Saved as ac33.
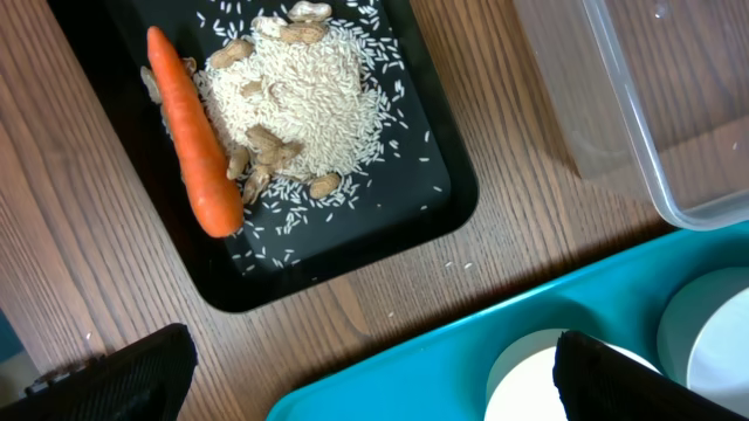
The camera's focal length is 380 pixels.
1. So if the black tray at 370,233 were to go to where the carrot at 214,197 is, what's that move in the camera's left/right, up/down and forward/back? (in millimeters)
Left 98 mm, then up 24 mm, then back 29 mm
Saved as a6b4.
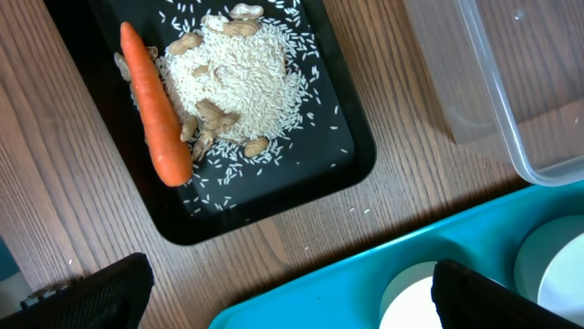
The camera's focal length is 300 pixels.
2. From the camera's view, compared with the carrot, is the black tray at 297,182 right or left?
Right
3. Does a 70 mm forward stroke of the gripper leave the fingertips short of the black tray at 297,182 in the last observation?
Yes
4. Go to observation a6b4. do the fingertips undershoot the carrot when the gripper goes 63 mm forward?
Yes
